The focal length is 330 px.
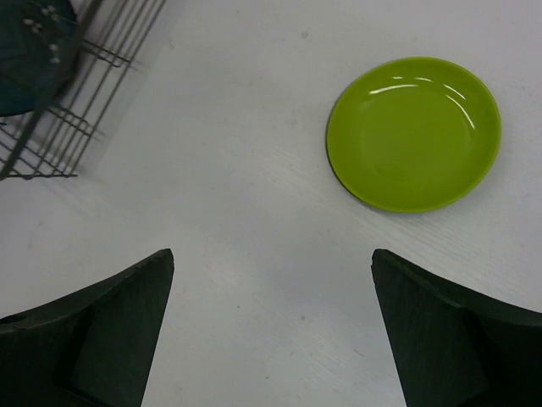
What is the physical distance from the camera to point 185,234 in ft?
1.292

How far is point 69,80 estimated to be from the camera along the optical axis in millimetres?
480

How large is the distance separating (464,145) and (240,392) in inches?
13.05

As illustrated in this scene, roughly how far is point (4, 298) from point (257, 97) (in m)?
0.451

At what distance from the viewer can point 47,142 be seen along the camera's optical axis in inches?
18.78

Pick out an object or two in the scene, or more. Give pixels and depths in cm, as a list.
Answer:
- teal plate [34, 52]: 41.7 cm
- lime-green plate [413, 133]: 32.0 cm

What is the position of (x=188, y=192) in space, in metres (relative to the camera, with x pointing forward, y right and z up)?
(0.400, -0.104, 0.015)

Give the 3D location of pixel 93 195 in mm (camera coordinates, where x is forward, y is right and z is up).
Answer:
(442, -243, 14)

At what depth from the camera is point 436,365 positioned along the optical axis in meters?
0.091

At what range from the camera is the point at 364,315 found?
0.324 metres

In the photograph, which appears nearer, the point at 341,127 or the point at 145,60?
the point at 341,127

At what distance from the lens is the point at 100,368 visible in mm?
87

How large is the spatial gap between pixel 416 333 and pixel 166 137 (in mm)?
385

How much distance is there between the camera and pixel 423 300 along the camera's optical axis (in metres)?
0.098

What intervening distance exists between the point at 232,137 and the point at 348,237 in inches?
6.93

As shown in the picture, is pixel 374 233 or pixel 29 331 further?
pixel 374 233

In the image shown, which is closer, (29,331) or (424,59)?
(29,331)

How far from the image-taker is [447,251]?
309 millimetres
